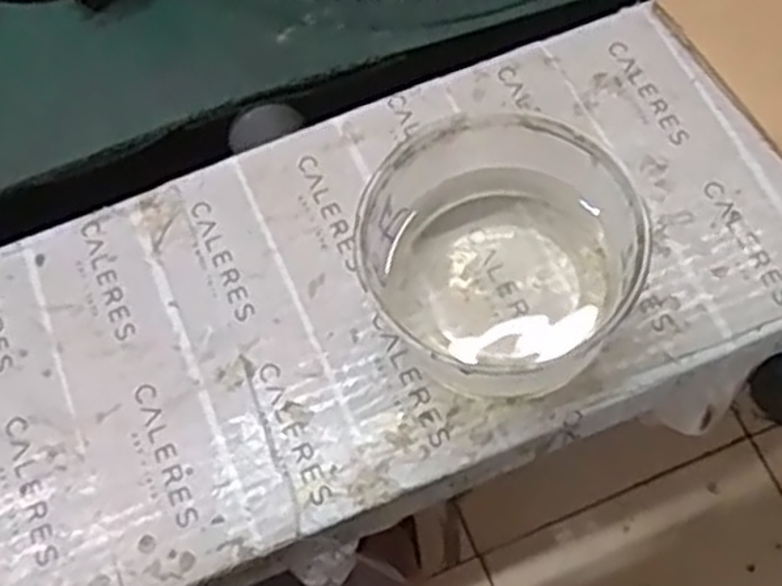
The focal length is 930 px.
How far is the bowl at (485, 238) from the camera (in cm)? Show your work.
Endpoints: (354, 250), (651, 250)
Real size ≈ 13.0 cm
Apparent size = 651 - 354 = 297 px
Distance from the camera = focal length * real size / apparent size = 930 * 13.0 / 297 = 40.7 cm
